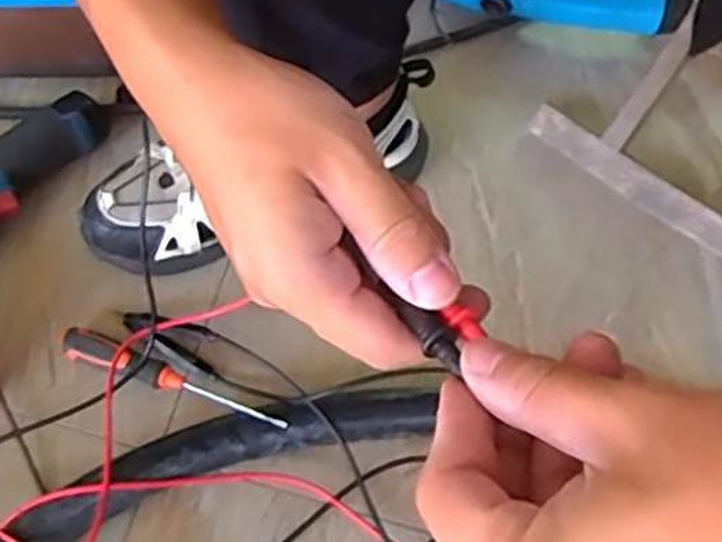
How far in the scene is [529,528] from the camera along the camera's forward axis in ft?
0.681

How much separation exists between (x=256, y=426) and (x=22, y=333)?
0.636ft

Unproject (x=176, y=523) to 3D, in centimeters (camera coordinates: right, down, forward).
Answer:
(-11.7, 15.6, 51.1)

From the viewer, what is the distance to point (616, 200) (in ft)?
2.222

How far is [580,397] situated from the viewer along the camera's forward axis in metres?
0.227

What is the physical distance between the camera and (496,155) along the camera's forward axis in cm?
69.8

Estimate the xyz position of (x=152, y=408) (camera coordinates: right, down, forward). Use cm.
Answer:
(-14.2, 9.2, 54.2)

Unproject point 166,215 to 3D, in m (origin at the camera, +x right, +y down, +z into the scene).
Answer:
(-0.142, -0.040, 0.571)

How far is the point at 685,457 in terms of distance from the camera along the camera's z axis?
0.196m

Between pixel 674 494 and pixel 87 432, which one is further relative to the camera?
pixel 87 432

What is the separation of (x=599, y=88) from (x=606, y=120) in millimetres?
38

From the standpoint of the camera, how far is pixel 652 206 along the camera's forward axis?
65.3 cm

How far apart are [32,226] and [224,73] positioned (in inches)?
16.51

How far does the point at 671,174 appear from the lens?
71.0 centimetres

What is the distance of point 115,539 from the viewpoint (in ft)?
1.630

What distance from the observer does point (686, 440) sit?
0.200 meters

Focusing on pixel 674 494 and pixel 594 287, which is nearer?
pixel 674 494

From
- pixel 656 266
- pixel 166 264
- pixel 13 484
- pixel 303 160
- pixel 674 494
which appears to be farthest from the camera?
pixel 656 266

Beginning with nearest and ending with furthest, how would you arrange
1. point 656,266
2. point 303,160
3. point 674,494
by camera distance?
point 674,494
point 303,160
point 656,266

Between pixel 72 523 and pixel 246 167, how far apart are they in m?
0.312

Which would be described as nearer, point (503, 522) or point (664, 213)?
point (503, 522)

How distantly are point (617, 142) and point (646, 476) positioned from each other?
51.5 cm

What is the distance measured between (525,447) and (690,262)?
44.0 cm
